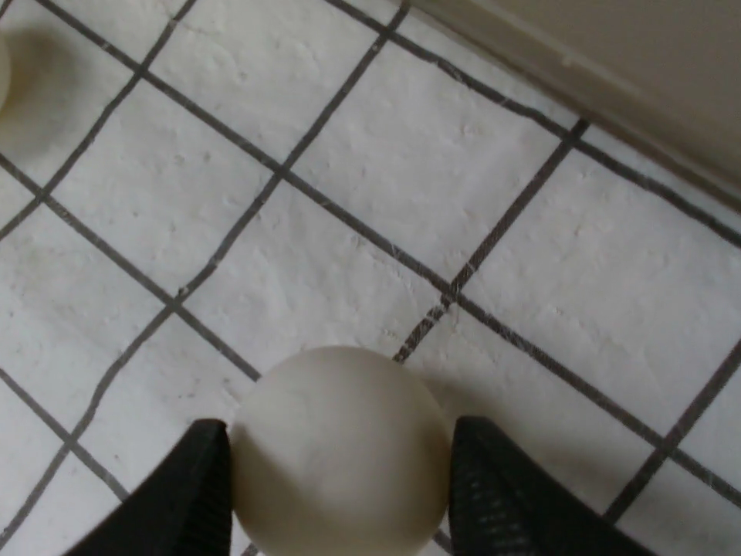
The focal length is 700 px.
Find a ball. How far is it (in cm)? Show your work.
Position in the image: (341, 435)
Edges: (232, 451), (449, 451)
Span in the image = 449 - 232 = 217 px
Real span ≈ 3.4 cm
Depth = focal length × real span / span in the image = 700 × 3.4 / 217 = 11.0 cm
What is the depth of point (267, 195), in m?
0.156
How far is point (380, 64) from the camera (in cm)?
15.5
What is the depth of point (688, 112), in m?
0.133
